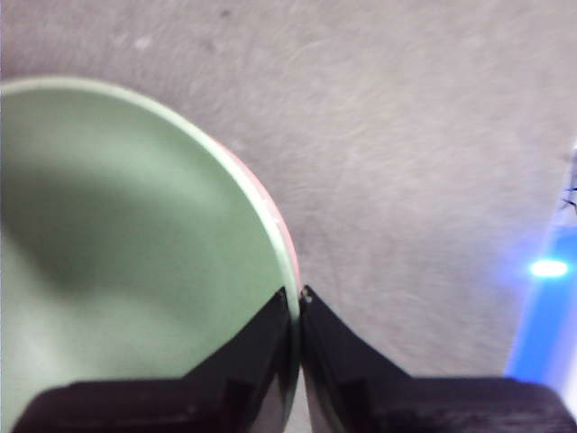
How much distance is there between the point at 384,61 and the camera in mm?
277

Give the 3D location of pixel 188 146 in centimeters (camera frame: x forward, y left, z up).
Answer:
(14.2, 3.7, 2.5)

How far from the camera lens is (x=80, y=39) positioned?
0.859 feet

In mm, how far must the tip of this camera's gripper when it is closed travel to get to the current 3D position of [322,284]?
129

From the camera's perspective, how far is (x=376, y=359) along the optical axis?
0.086 m

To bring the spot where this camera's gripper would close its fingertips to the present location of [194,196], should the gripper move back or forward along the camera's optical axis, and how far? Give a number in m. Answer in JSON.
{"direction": "forward", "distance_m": 0.020}

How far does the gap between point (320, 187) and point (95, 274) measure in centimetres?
14.5

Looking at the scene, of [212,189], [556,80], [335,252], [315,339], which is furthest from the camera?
[556,80]

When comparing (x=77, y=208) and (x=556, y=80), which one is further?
(x=556, y=80)

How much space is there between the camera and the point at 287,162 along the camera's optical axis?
0.870 feet

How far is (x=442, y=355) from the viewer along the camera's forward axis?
0.861 ft

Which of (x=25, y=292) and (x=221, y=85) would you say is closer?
(x=25, y=292)

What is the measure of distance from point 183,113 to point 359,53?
0.123m

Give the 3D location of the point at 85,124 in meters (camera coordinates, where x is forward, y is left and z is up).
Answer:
(0.141, 0.072, 0.032)

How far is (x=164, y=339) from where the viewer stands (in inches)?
6.51

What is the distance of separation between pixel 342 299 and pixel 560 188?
166mm

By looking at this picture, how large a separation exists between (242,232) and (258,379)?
76 millimetres

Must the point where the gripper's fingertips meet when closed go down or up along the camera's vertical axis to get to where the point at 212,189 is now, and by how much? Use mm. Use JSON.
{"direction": "up", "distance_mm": 37}

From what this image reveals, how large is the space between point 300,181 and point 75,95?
15.2 centimetres

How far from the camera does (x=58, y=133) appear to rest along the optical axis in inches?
5.62

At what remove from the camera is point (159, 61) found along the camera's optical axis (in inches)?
10.41

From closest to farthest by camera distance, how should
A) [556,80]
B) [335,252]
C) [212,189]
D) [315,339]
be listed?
[315,339] → [212,189] → [335,252] → [556,80]

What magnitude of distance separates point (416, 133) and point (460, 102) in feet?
0.126

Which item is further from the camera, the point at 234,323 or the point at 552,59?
the point at 552,59

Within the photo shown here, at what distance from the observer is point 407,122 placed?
27.4 cm

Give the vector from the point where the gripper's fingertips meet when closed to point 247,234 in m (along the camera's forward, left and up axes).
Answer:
(0.016, 0.017, 0.020)

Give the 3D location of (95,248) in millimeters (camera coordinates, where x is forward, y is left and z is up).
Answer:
(163, 79, -12)
